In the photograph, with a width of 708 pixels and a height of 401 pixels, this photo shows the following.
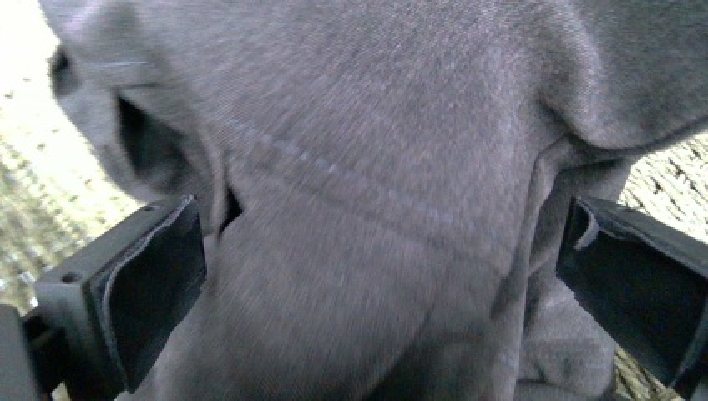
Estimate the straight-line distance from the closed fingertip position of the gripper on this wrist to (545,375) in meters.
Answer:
0.099

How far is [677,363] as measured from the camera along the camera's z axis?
0.064 meters

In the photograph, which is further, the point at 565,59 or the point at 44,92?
the point at 44,92

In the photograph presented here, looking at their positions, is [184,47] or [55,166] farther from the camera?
[55,166]

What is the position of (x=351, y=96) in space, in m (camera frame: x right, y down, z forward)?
(-0.001, -0.020, 0.068)

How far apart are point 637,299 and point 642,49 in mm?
53

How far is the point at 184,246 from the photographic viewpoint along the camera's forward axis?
82 millimetres

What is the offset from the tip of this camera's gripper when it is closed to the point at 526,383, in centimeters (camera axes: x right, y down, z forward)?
(5.9, 7.1, 3.2)

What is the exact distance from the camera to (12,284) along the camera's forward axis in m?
0.157

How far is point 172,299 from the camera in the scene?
7.7cm

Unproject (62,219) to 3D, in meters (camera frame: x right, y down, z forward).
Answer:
(-0.131, 0.008, 0.161)

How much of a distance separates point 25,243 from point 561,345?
9.11 inches

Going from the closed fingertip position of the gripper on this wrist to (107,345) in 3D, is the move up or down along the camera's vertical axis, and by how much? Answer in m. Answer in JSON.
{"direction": "down", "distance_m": 0.022}

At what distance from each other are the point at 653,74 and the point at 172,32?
102 millimetres

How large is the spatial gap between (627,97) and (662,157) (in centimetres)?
9.1

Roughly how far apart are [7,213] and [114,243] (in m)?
0.145

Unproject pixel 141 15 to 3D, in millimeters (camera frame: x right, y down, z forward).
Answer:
(-43, -37, 72)

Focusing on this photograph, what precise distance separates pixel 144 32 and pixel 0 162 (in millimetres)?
148

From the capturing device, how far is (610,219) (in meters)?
0.075

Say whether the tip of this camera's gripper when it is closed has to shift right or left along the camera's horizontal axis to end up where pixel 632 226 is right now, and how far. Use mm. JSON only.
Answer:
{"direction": "right", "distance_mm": 46}

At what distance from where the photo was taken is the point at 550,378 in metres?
0.142

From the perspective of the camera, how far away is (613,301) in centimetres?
7.6

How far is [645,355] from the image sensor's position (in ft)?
0.227

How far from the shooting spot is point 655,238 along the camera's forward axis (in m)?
0.068

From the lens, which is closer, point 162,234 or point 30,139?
point 162,234
